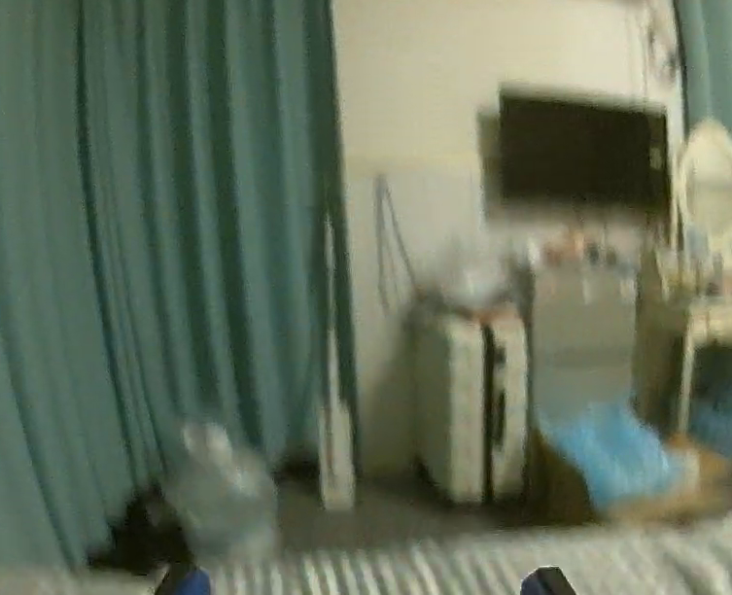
what depth is the point at (611,366) at
I need it in meters. A rough figure will do. approximately 1.9 m
is the point at (585,334) behind the point at (15,71) depth-wise yes
Estimate the camera's range to the point at (110,66). I need it in meters. A rough figure will do. approximately 1.9 m
